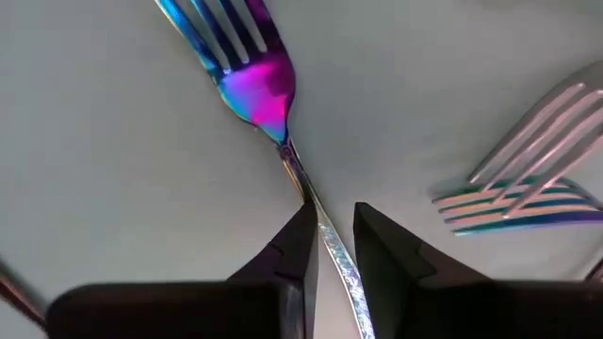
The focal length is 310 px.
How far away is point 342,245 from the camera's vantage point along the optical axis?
13.3cm

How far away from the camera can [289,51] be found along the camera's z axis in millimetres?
99

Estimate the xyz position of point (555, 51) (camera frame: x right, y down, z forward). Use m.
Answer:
(0.087, -0.040, 0.103)

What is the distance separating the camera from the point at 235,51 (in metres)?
0.095

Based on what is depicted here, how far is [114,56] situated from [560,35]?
14.6 cm

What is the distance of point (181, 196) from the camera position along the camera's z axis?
0.394ft

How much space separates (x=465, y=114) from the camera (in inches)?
4.40

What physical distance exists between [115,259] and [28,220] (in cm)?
3.5

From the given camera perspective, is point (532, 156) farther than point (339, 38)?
Yes

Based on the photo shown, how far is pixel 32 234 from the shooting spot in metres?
0.123

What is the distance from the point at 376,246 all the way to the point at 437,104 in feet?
0.200

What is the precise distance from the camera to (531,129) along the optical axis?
115 mm

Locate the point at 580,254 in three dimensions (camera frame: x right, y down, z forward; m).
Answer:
(0.136, 0.041, 0.147)

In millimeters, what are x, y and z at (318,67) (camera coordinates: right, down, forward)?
(7, -34, 102)

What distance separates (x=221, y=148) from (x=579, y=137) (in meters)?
0.137

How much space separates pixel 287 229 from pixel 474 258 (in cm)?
10.9

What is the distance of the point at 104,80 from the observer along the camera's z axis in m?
0.099

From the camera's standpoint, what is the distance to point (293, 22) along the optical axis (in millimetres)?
95

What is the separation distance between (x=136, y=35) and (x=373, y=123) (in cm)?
8.3

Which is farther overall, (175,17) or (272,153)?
(272,153)
